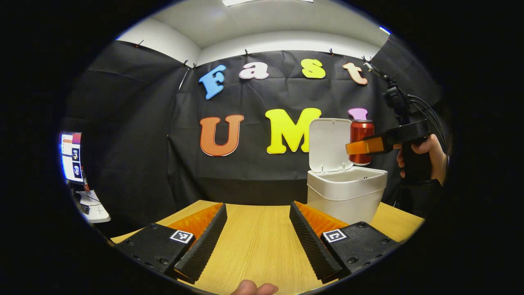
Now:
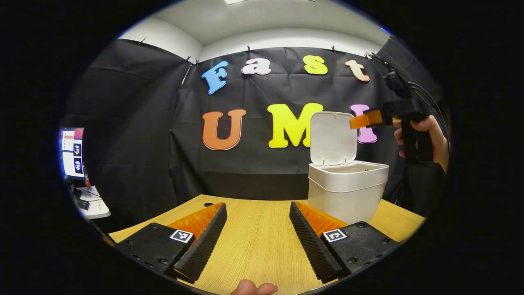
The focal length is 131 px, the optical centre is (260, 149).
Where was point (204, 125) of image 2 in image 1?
[201, 130]
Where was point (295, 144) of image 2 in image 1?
[293, 150]
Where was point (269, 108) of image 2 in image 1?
[267, 113]
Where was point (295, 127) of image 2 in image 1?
[293, 132]
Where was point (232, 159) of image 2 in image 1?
[230, 165]
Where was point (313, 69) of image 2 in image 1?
[311, 73]
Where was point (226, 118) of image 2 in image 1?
[224, 123]
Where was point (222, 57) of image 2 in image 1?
[220, 61]
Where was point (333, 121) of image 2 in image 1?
[332, 128]
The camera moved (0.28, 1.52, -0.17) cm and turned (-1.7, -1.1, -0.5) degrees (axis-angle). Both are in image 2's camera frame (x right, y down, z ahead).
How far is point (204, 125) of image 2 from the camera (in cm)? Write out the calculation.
Same point in image 1: (201, 130)
Lens distortion: too large to triangulate
Depth ≈ 77.9 cm
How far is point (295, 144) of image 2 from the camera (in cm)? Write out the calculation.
Same point in image 1: (293, 150)
Lens distortion: small
With the camera's turn undone = (293, 150) rotated by (1.7, 1.1, 0.5) degrees = (296, 146)
Disparity in y = 146 - 144 = 2 px, too small to triangulate
Depth ≈ 71.6 cm
